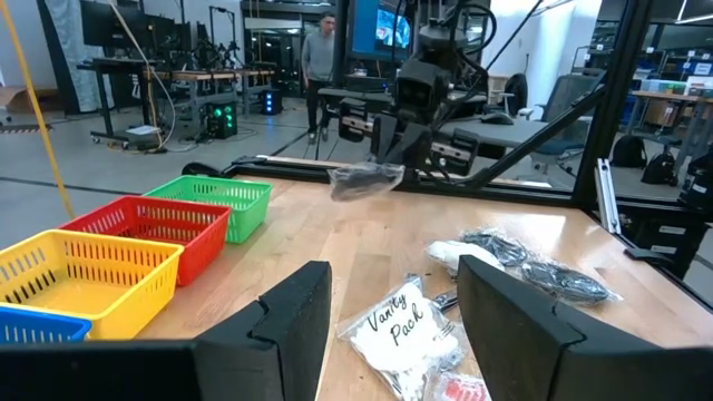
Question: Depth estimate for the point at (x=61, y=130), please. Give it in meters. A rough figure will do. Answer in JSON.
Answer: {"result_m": 4.47}

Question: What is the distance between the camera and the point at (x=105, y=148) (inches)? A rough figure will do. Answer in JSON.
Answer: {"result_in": 154}

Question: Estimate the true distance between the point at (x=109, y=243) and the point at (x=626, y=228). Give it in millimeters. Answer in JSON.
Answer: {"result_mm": 862}

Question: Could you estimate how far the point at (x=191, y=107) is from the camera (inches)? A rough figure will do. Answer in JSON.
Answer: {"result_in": 176}

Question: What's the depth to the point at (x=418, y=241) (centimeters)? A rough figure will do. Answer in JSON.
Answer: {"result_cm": 54}

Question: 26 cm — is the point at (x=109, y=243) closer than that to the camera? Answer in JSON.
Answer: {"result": false}

